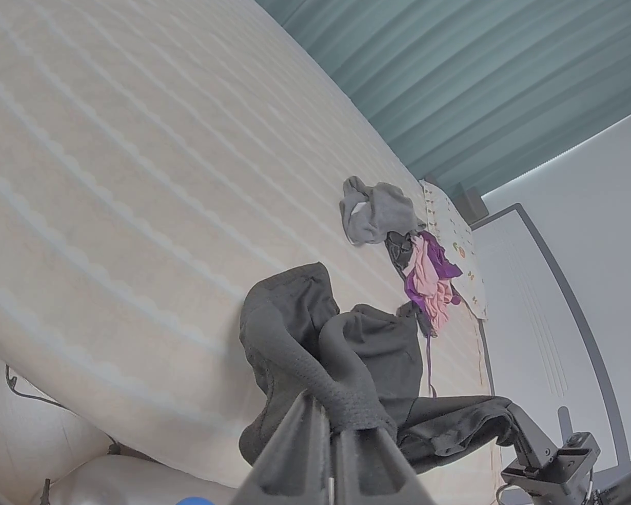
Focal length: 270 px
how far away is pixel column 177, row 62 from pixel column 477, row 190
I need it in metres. 1.931
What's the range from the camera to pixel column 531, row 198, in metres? 1.298
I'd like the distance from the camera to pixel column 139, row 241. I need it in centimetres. 26.9
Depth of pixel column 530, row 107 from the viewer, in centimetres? 120.8
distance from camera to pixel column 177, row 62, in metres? 0.425
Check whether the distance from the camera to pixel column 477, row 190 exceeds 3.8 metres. No.
